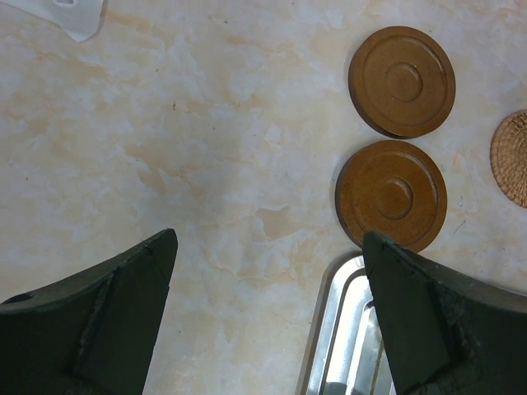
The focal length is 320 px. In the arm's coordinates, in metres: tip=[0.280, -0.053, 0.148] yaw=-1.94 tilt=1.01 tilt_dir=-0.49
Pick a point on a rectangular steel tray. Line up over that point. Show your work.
Rectangular steel tray: pixel (344, 361)
Spot straight below the gripper: (242, 239)
Gap right in the picture ≈ 0.093 m
Gap up in the picture ≈ -0.109 m
Picture right, in the arm's axes = (cos(yaw), sin(yaw)) = (cos(-1.94), sin(-1.94)) = (-0.361, -0.933)
Picture up, in the arm's axes = (-sin(yaw), cos(yaw)) = (0.933, -0.361)
Move = gap right * picture right + gap up * picture up = 0.093 * (-0.361, -0.933) + (-0.109) * (0.933, -0.361) = (-0.135, -0.047) m
New position = tip + move = (0.280, -0.053) + (-0.135, -0.047) = (0.145, -0.100) m
Length of the move = sqrt((-0.135)^2 + (-0.047)^2) = 0.143 m
Lined up already (within 0.02 m)? 0.143 >= 0.02, so no
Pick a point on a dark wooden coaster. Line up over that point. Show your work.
Dark wooden coaster: pixel (390, 192)
Spot straight below the gripper: (242, 239)
Gap right in the picture ≈ 0.138 m
Gap up in the picture ≈ 0.044 m
Picture right, in the arm's axes = (cos(yaw), sin(yaw)) = (cos(-1.94), sin(-1.94)) = (-0.361, -0.933)
Picture up, in the arm's axes = (-sin(yaw), cos(yaw)) = (0.933, -0.361)
Move = gap right * picture right + gap up * picture up = 0.138 * (-0.361, -0.933) + 0.044 * (0.933, -0.361) = (-0.009, -0.145) m
New position = tip + move = (0.280, -0.053) + (-0.009, -0.145) = (0.271, -0.198) m
Length of the move = sqrt((-0.009)^2 + (-0.145)^2) = 0.145 m
Lined up already (within 0.02 m)? 0.145 >= 0.02, so no
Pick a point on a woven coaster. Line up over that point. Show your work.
Woven coaster: pixel (509, 140)
Spot straight below the gripper: (242, 239)
Gap right in the picture ≈ 0.276 m
Gap up in the picture ≈ 0.102 m
Picture right, in the arm's axes = (cos(yaw), sin(yaw)) = (cos(-1.94), sin(-1.94)) = (-0.361, -0.933)
Picture up, in the arm's axes = (-sin(yaw), cos(yaw)) = (0.933, -0.361)
Move = gap right * picture right + gap up * picture up = 0.276 * (-0.361, -0.933) + 0.102 * (0.933, -0.361) = (-0.004, -0.294) m
New position = tip + move = (0.280, -0.053) + (-0.004, -0.294) = (0.276, -0.347) m
Length of the move = sqrt((-0.004)^2 + (-0.294)^2) = 0.294 m
Lined up already (within 0.02 m)? 0.294 >= 0.02, so no
